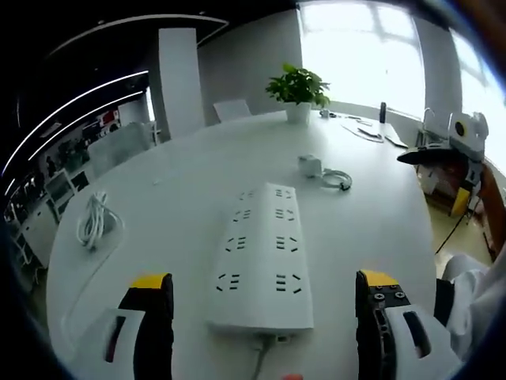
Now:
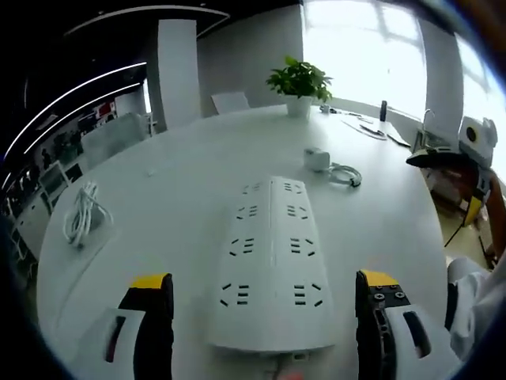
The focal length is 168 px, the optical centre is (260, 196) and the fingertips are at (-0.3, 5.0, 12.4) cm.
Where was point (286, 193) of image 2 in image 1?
[277, 198]
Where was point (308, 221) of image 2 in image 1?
[294, 222]
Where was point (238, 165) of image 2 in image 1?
[237, 173]
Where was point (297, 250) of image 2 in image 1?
[282, 246]
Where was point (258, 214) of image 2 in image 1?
[251, 217]
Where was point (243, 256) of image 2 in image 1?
[237, 252]
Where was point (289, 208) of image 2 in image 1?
[278, 211]
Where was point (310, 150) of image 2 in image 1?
[303, 157]
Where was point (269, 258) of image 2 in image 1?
[257, 253]
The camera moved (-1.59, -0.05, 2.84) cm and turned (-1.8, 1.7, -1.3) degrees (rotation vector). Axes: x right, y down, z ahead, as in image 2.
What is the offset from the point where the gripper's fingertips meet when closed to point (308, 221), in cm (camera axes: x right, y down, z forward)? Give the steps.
Same point in image 1: (294, 222)
Lens distortion: too large to triangulate
Depth by eye ≈ 16.8 cm
Right of the camera ≈ 5.0 cm
Down from the camera ≈ 2.6 cm
From the fingertips = (right, down, depth) − fingertips = (5.0, 2.6, 16.8) − (-0.3, 5.0, 12.4) = (5.3, -2.4, 4.4) cm
If I closed now, would that point be between the fingertips? no
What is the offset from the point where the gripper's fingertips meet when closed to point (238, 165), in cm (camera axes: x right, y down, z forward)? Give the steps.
Same point in image 1: (237, 173)
Lens distortion: small
Corrected for the turn = (237, 173) rotated by (1.8, -1.7, 1.3) degrees = (232, 167)
Parallax in x = 232 − 238 = -6 px, too small to triangulate
Depth by eye ≈ 34.2 cm
Right of the camera ≈ -4.7 cm
Down from the camera ≈ -6.5 cm
From the fingertips = (right, down, depth) − fingertips = (-4.7, -6.5, 34.2) − (-0.3, 5.0, 12.4) = (-4.4, -11.5, 21.8) cm
If I closed now, would that point be between the fingertips? no
